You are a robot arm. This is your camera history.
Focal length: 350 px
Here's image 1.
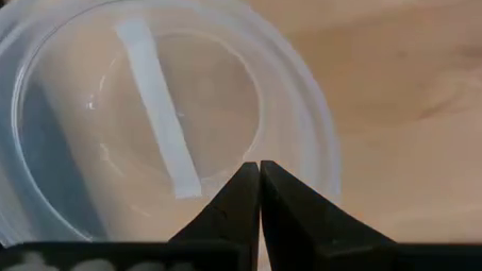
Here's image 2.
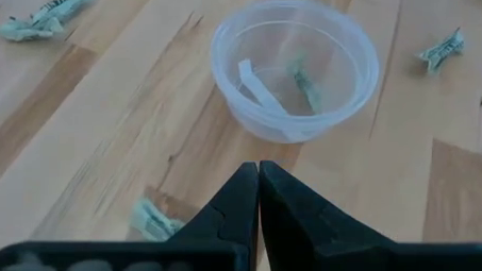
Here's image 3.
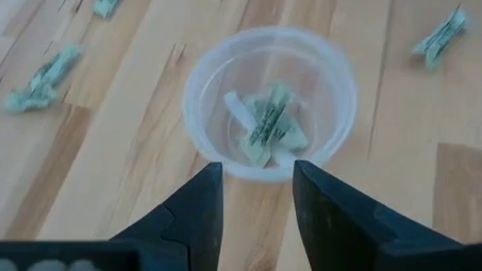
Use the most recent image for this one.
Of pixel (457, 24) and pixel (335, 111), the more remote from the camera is pixel (457, 24).
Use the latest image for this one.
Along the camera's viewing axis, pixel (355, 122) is 26 centimeters out.
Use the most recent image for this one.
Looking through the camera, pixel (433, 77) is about 26 centimeters away.
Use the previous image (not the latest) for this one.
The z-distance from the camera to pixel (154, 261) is 4 centimeters.
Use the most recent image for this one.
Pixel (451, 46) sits 27 centimeters from the camera.
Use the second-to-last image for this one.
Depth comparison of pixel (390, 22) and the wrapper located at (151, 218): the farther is pixel (390, 22).
